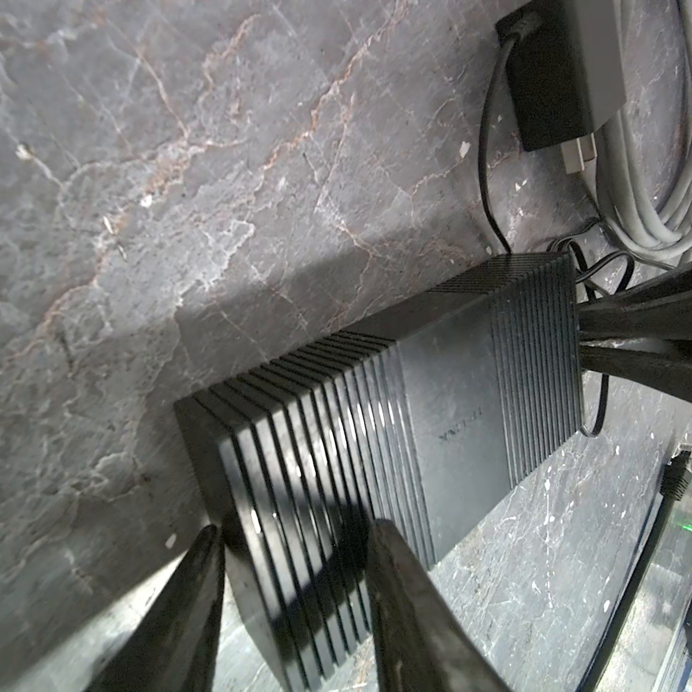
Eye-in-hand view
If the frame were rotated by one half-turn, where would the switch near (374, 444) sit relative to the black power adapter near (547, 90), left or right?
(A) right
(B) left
(A)
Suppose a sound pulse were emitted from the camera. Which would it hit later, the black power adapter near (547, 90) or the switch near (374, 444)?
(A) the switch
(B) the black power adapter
(B)
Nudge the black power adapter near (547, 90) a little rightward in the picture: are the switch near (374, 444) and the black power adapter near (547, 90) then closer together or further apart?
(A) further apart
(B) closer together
(A)
